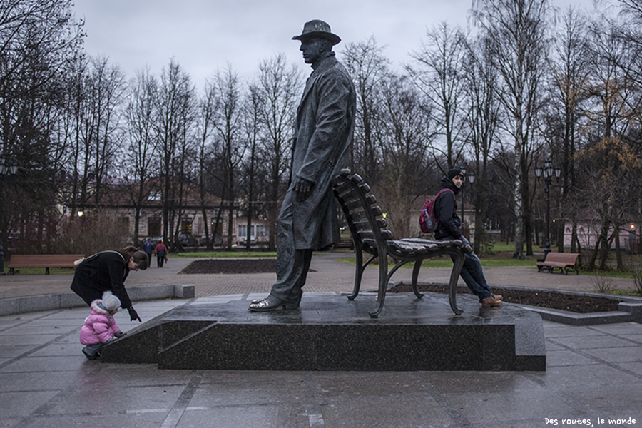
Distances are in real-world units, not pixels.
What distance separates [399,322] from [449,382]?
640 mm

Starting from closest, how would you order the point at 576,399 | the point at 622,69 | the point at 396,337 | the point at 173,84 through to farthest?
the point at 576,399 < the point at 396,337 < the point at 622,69 < the point at 173,84

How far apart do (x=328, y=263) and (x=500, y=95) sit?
13.9m

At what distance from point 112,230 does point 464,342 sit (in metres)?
19.3

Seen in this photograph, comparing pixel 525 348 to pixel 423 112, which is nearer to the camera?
pixel 525 348

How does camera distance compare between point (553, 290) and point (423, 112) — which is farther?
point (423, 112)

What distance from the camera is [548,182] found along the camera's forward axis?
25.0 meters

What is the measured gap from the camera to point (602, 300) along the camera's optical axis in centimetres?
806

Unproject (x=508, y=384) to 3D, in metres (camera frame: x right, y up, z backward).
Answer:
(1.39, -1.27, -3.75)

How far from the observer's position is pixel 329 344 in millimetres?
4090

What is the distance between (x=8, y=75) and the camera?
62.7 ft

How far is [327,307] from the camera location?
5020 mm

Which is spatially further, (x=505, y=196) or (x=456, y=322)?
(x=505, y=196)

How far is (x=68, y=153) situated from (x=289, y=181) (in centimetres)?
2621

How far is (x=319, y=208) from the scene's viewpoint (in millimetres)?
4781

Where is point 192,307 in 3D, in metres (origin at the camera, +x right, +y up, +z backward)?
(-1.28, -0.93, -5.05)

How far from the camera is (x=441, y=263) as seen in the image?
24.1 m

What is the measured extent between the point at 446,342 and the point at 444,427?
1.25m

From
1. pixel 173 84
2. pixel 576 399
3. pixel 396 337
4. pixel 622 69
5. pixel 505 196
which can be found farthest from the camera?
pixel 173 84

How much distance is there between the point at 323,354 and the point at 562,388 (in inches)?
70.4

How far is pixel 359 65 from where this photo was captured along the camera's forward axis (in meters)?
38.1

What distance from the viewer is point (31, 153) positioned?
22109 millimetres

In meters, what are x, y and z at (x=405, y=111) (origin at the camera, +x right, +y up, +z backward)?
(5.69, 6.89, -34.06)
